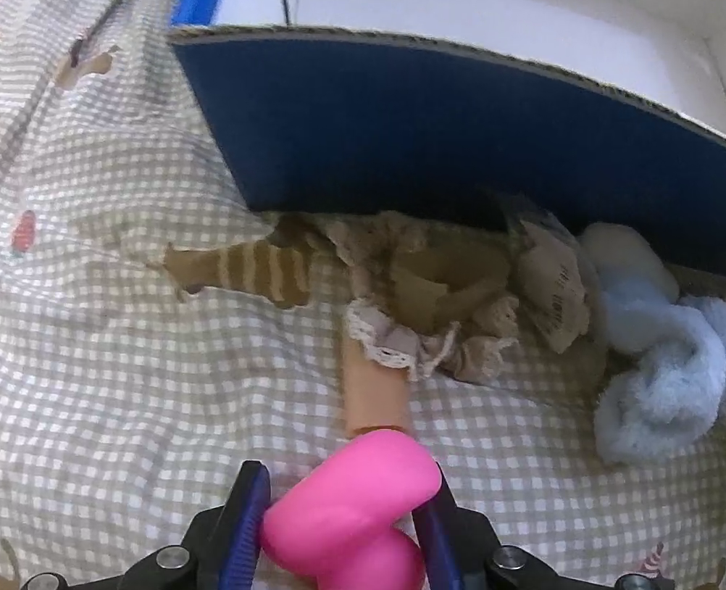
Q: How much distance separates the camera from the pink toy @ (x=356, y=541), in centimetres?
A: About 8.3 centimetres
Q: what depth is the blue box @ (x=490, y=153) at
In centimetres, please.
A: About 12.7 centimetres
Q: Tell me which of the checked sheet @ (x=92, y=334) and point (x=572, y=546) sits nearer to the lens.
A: Point (x=572, y=546)
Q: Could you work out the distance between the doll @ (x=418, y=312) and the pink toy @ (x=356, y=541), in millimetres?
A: About 85 millimetres
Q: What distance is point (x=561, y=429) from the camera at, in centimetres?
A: About 14.9 centimetres
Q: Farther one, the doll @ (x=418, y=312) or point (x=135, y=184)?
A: Point (x=135, y=184)
